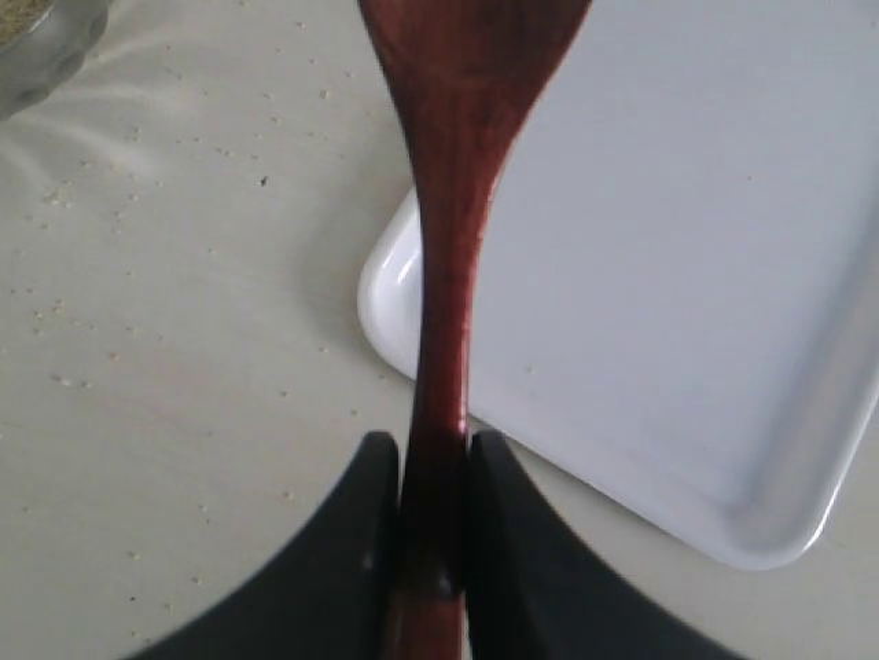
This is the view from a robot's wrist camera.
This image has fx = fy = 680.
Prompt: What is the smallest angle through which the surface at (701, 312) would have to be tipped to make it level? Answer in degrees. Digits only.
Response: 0

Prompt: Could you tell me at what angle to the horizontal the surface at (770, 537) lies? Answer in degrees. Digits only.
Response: 27

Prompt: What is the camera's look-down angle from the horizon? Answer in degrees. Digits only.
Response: 80

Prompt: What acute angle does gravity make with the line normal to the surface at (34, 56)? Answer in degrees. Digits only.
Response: 83

